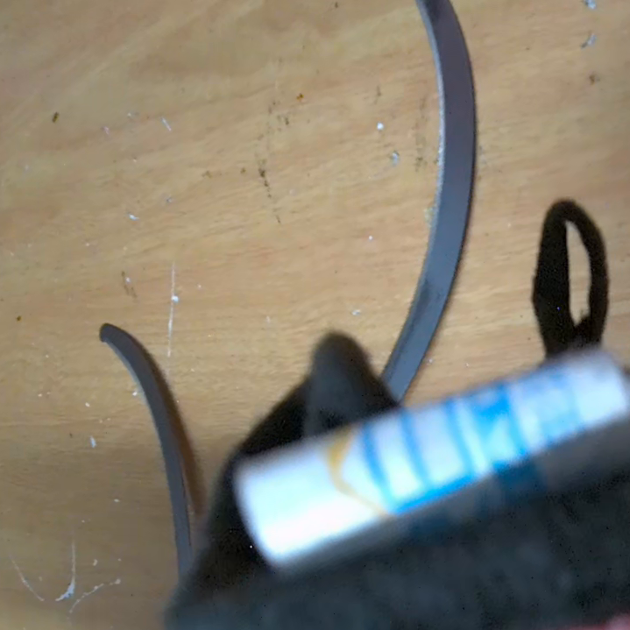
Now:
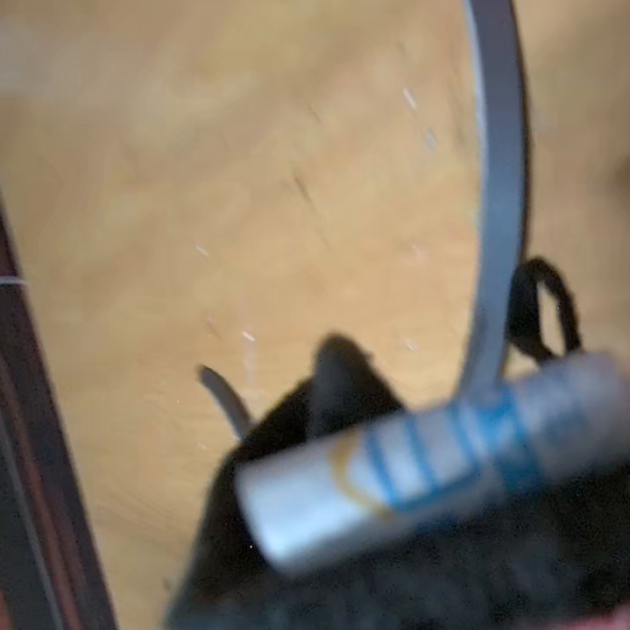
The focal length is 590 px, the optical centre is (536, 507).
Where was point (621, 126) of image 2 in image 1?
[531, 175]
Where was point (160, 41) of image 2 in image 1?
[119, 34]
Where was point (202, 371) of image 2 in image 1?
[106, 329]
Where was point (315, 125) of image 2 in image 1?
[280, 132]
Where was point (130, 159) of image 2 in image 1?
[53, 126]
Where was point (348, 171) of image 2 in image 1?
[307, 172]
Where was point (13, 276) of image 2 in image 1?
out of view
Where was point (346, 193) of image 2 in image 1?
[303, 188]
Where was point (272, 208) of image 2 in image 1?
[222, 190]
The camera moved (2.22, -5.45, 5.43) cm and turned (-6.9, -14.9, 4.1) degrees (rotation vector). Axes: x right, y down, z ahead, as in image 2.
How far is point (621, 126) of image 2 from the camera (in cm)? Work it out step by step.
Match in image 1: (531, 175)
Lens distortion: small, but non-square pixels can throw off triangulation
Estimated depth ~ 13.8 cm
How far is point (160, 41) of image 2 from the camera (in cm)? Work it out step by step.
Match in image 1: (119, 34)
Lens distortion: small, but non-square pixels can throw off triangulation
Estimated depth ~ 27.8 cm
